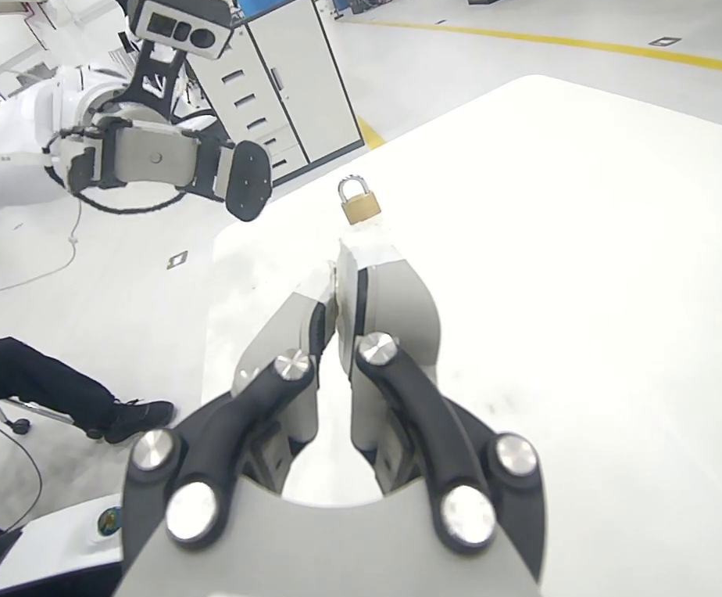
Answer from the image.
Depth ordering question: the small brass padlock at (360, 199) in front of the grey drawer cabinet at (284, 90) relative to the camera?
yes
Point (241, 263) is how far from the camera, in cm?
Approximately 52.5 centimetres.
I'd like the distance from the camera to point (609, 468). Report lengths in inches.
I'd estimate 9.2 inches.
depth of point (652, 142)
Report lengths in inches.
The depth is 15.7 inches.
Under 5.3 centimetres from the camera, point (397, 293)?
no
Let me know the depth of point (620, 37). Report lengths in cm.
About 227.4 centimetres from the camera.
